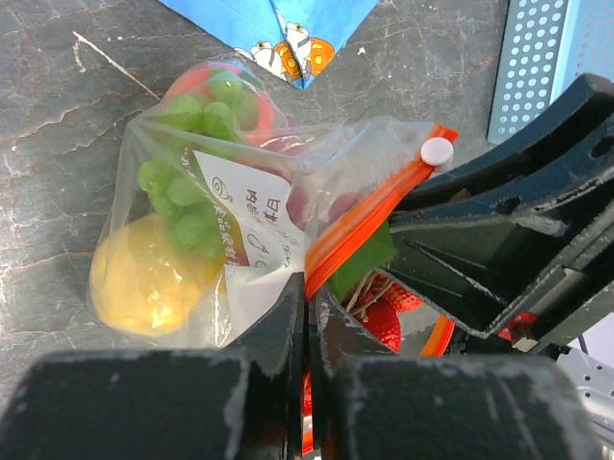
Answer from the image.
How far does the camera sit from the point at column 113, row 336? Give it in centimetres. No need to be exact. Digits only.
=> 30
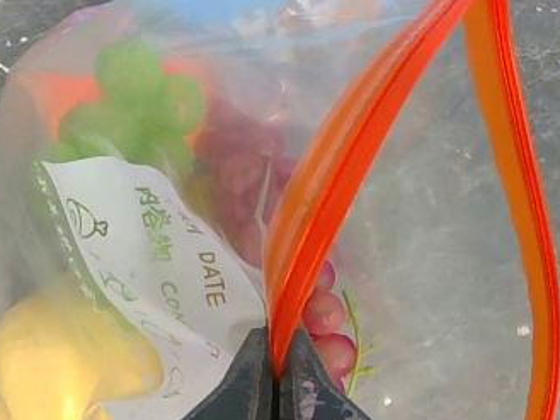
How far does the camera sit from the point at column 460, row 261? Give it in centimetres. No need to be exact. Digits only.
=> 38
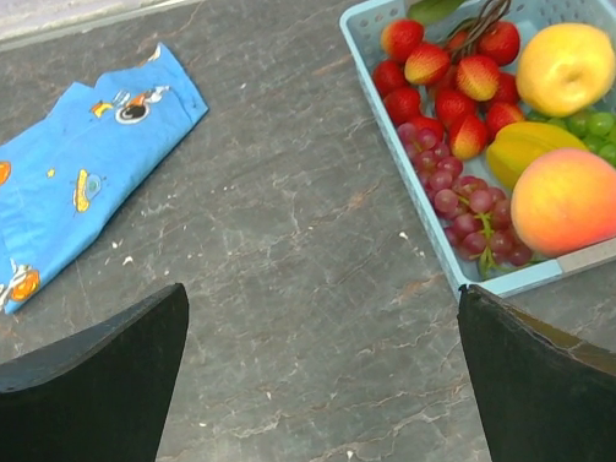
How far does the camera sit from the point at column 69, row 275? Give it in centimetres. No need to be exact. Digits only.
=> 48
